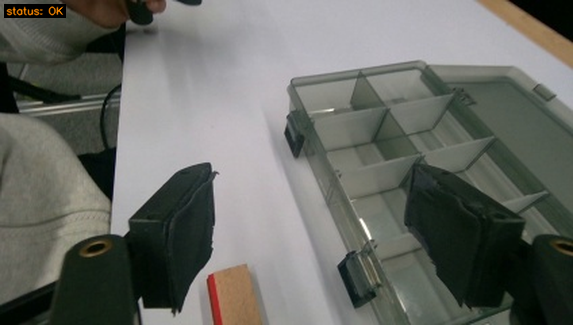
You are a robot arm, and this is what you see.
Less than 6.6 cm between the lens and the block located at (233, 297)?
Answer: no
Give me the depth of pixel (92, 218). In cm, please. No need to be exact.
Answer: 21 cm
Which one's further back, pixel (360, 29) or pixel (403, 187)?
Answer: pixel (360, 29)
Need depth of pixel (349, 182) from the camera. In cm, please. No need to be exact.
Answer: 20 cm
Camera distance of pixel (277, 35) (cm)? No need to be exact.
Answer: 36 cm
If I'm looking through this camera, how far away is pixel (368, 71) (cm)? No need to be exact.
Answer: 25 cm
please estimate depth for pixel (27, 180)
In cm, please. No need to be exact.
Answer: 23 cm
